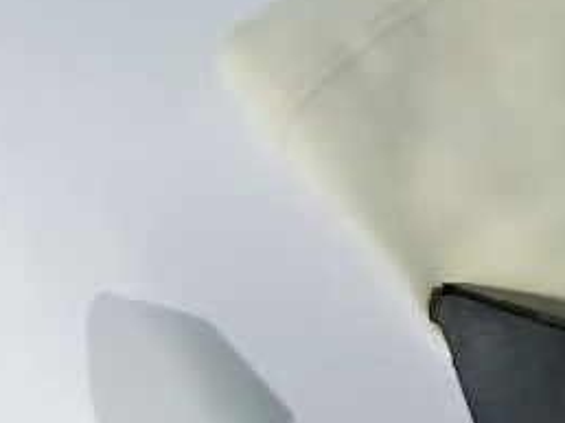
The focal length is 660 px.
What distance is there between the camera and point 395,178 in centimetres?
11.8

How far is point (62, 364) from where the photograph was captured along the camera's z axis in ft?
0.455

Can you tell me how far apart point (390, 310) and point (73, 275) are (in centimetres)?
7.4

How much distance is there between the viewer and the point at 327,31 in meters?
0.132

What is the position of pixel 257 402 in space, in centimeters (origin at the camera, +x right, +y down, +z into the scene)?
(-0.4, 3.4, 11.8)

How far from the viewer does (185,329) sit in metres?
0.128

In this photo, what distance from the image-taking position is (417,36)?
0.124 m

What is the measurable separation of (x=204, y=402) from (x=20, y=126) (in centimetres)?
9.6

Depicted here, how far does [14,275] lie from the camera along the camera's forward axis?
15.5 centimetres

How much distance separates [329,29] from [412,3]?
0.58 inches

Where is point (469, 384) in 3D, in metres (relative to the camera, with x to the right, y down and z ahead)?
(0.024, 0.023, 0.089)

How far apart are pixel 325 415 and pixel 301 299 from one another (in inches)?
0.82

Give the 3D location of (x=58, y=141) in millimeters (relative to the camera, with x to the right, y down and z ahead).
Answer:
(-56, -18, 163)

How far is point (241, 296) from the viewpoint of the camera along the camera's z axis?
0.125m

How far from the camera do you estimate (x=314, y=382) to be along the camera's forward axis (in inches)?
4.51

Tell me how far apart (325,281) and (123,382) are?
4.7 cm

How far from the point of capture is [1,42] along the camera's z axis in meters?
0.188

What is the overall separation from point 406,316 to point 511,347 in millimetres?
30
